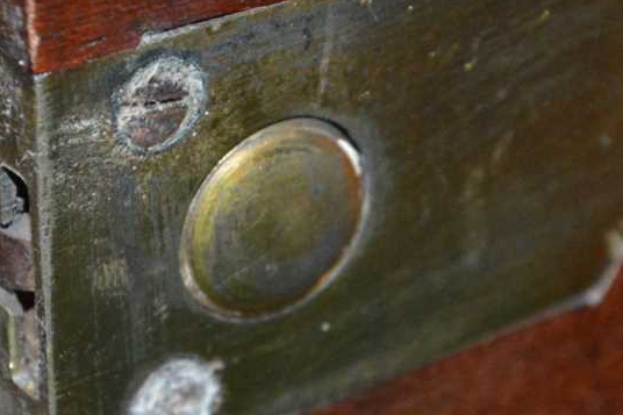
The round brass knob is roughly 0.5 inches across.
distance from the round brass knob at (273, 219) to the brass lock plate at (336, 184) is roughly 0.2 inches
